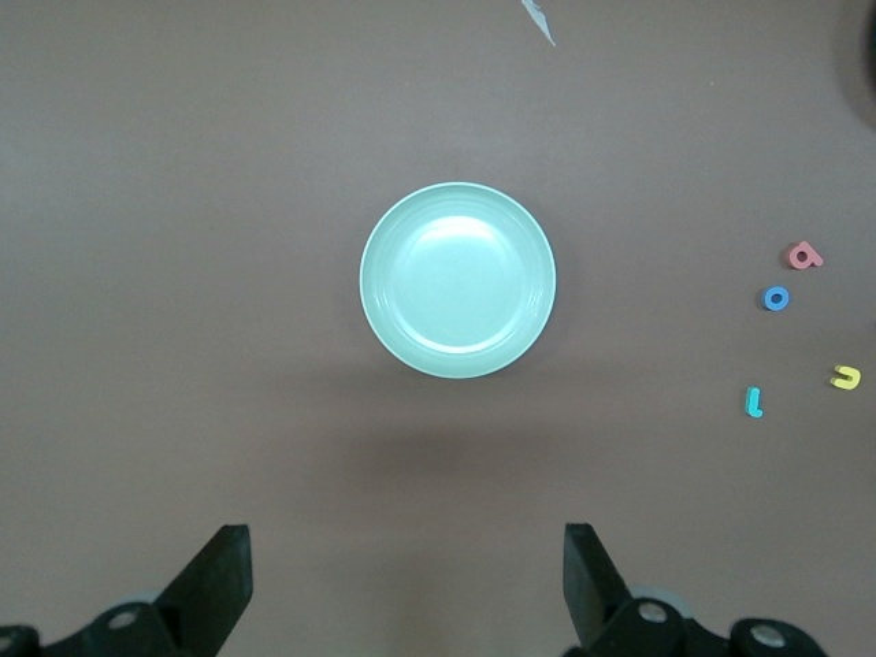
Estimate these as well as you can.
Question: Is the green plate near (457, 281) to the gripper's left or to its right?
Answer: Should be right.

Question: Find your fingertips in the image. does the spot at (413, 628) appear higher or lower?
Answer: In the image, the spot at (413, 628) appears lower than the fingertips.

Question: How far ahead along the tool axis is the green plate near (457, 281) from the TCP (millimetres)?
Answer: Still 399 mm.

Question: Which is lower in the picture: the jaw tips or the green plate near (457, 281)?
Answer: In the picture, the jaw tips appear lower than the green plate near (457, 281).

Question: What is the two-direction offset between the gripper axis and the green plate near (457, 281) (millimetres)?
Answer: Go 26 mm right and 83 mm up.

